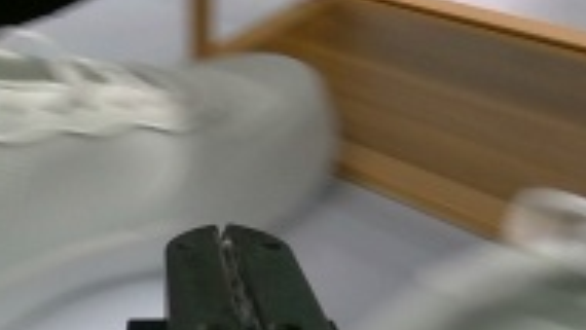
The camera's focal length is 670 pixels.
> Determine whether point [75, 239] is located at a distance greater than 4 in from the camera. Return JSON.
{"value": true}
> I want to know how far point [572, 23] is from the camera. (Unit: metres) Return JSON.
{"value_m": 1.985}
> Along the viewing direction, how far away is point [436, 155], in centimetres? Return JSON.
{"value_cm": 37.8}
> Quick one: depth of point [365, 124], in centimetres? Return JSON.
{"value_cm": 40.0}
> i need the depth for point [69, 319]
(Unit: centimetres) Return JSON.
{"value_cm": 27.0}
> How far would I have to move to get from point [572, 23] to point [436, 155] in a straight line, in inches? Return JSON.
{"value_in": 69.6}
